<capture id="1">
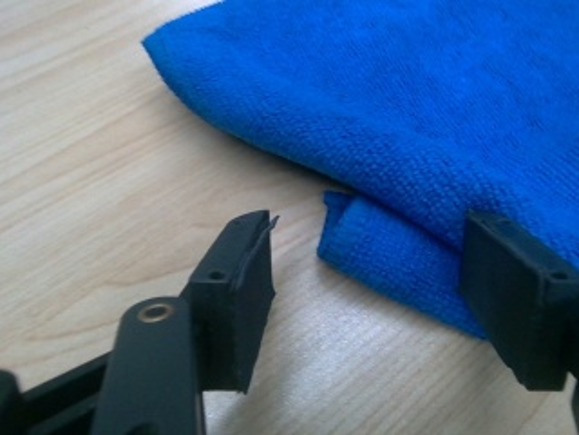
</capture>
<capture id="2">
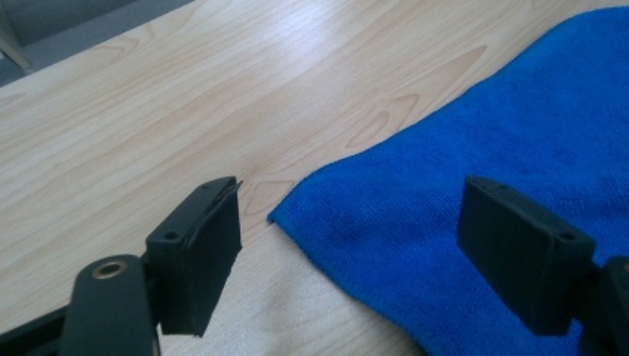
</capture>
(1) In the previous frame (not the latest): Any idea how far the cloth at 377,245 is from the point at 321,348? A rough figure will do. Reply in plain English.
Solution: Around 3 centimeters.
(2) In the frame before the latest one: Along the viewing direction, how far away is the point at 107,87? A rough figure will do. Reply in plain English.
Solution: I'd estimate 16 centimeters.
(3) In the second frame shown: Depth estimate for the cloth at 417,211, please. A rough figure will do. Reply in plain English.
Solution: 16 centimeters.
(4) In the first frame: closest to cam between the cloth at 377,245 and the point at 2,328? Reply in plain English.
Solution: Should be the cloth at 377,245.
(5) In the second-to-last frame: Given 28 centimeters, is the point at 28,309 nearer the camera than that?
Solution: Yes.
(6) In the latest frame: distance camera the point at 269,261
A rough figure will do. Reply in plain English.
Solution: That's 16 centimeters.
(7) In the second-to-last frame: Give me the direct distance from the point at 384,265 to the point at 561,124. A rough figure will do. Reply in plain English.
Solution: Around 8 centimeters.
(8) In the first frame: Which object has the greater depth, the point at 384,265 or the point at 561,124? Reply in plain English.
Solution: The point at 561,124 is further away.
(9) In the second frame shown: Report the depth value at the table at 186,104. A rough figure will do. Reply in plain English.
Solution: Around 21 centimeters.
